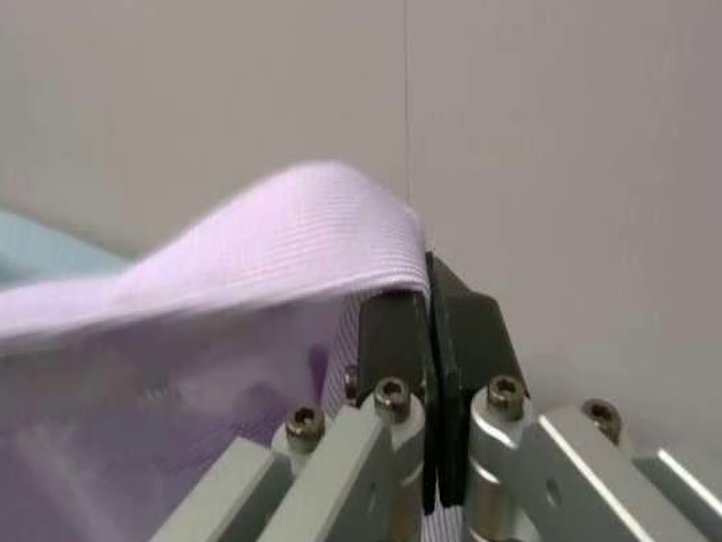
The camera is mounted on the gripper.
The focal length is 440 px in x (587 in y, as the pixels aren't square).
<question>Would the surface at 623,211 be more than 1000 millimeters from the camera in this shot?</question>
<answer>no</answer>
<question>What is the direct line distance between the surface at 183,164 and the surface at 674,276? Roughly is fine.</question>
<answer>742 millimeters</answer>
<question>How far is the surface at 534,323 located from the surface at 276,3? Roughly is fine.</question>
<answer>450 millimeters</answer>
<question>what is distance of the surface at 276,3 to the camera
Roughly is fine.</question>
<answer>569 millimeters</answer>
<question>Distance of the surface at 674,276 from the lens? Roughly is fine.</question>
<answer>440 millimeters</answer>
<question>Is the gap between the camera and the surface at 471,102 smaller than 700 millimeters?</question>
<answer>yes</answer>
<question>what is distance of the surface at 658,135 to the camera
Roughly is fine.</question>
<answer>405 millimeters</answer>
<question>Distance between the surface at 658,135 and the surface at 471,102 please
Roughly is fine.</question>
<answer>185 millimeters</answer>
